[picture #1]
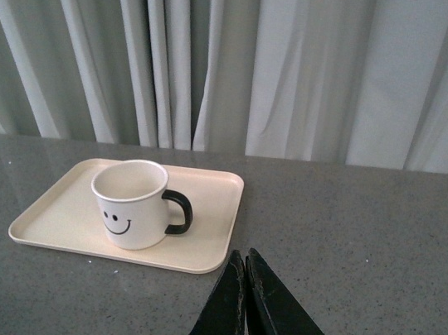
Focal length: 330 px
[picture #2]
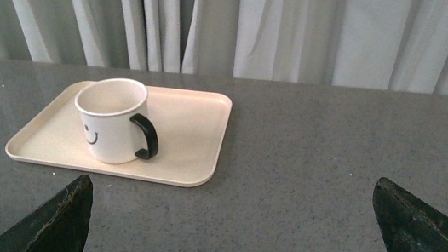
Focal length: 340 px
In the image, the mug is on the left.
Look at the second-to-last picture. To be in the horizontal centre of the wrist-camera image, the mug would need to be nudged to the right.
